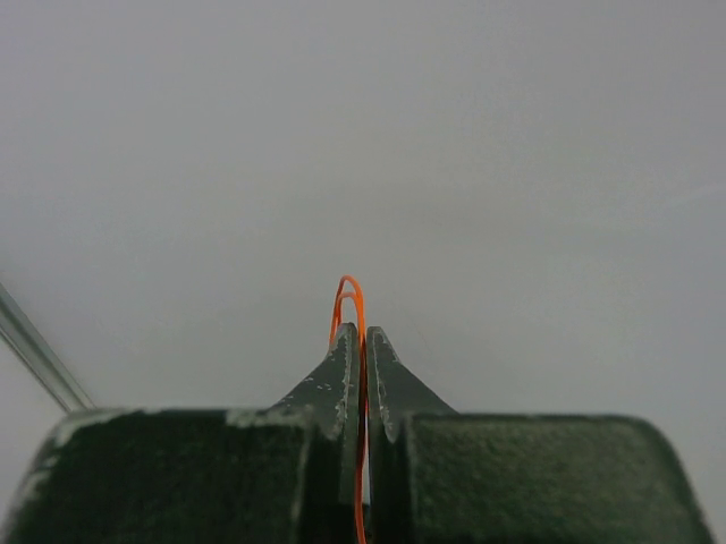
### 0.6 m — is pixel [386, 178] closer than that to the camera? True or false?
True

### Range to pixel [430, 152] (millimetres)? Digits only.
266

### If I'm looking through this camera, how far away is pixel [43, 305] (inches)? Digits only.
21.3

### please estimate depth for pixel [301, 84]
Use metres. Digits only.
0.268

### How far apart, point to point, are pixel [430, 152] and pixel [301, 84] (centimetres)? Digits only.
8.9

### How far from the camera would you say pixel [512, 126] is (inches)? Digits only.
9.5

